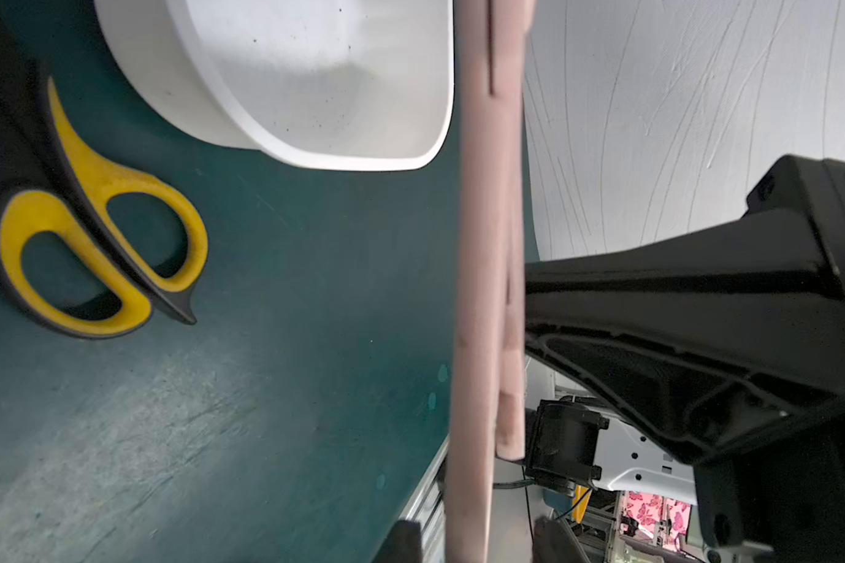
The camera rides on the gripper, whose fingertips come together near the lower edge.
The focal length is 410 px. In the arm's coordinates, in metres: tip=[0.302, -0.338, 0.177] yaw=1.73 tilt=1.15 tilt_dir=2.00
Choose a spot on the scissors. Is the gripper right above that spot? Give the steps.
Scissors: at (54, 183)
Going straight down, the gripper lands at: (105, 409)
Offset right in the image: about -0.003 m
Offset up in the image: about 0.081 m
Image right, in the arm's axes = (cos(yaw), sin(yaw)) = (cos(1.73), sin(1.73)) = (-0.159, 0.987)
Image up, in the arm's axes = (-sin(yaw), cos(yaw)) = (-0.987, -0.159)
Move = offset right * image right + offset up * image up = -0.003 * (-0.159, 0.987) + 0.081 * (-0.987, -0.159) = (-0.079, -0.016) m
Goal = tip + move = (0.302, -0.338) + (-0.079, -0.016) = (0.223, -0.354) m
Distance to move = sqrt((-0.079)^2 + (-0.016)^2) = 0.081 m
Lined up (within 0.02 m)? 0.081 >= 0.02, so no
